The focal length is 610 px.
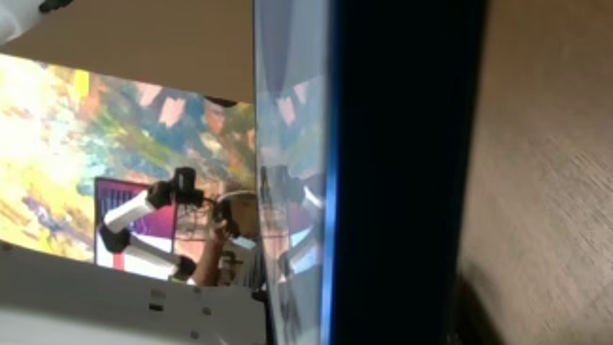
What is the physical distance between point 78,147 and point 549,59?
2.40 meters

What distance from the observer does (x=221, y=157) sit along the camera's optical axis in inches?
103.10

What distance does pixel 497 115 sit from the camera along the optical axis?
1.519 ft

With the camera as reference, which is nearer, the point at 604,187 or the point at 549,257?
the point at 604,187

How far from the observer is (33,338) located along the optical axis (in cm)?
32.7

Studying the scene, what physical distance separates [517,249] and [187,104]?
7.301ft

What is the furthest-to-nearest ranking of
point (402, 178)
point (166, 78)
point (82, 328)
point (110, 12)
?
point (166, 78) → point (110, 12) → point (82, 328) → point (402, 178)

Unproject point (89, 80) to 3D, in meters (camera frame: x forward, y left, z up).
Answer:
(2.431, 0.851, 0.361)

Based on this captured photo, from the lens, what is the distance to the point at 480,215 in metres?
0.47

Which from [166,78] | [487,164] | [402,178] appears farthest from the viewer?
[166,78]

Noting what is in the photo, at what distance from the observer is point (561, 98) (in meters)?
0.39

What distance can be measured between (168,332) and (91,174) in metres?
2.39

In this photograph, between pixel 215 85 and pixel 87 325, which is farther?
pixel 215 85

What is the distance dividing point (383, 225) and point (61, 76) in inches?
101.88

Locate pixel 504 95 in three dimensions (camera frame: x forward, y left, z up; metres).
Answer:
(0.456, -0.147, 0.057)

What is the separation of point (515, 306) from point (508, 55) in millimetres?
187

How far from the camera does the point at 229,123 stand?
2563 mm

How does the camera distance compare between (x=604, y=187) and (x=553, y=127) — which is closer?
(x=604, y=187)

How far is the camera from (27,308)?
0.32 meters

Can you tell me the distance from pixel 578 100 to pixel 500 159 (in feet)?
0.28

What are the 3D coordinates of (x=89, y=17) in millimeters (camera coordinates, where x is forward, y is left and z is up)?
(790, 276, 196)

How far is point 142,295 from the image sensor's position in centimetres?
35.8

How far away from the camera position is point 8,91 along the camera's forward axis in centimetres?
241.5
